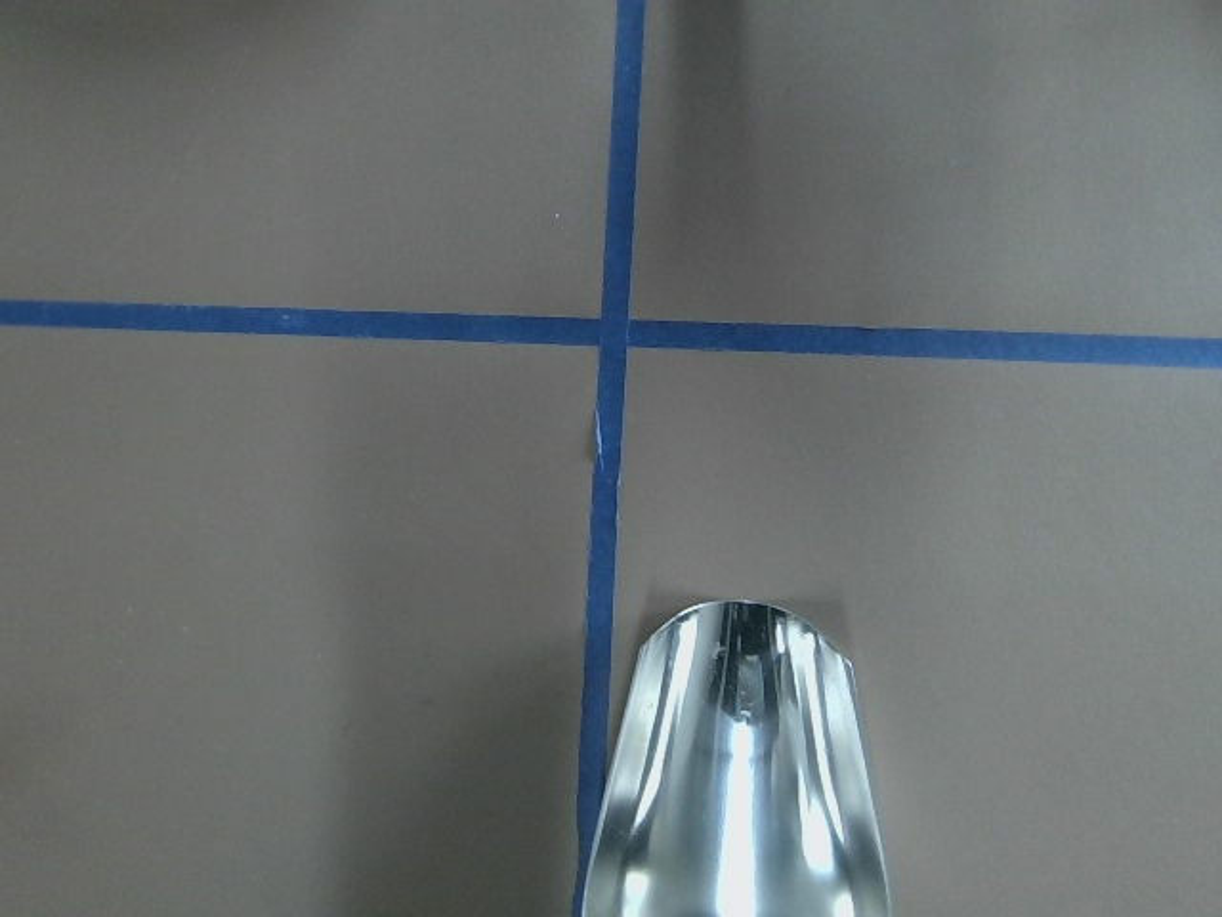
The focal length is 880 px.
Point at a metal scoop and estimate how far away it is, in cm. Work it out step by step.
Position in the image: (736, 765)
Opposite edges: (613, 759), (865, 759)
Apparent span = 865 - 613 = 252 px
True span ~ 8.6 cm
Distance = focal length * true span / apparent span = 880 * 8.6 / 252 = 30.0 cm
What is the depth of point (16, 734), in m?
0.344
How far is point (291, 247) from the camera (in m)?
0.334
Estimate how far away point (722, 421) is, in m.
0.321
